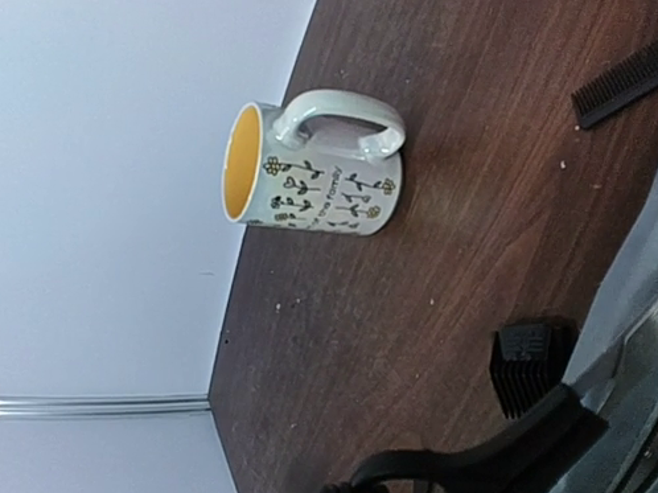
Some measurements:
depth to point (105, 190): 0.590m
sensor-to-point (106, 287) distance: 0.665m
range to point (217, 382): 0.755m
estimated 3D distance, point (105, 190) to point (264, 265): 0.264m
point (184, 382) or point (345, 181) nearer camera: point (345, 181)
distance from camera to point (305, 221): 0.316m
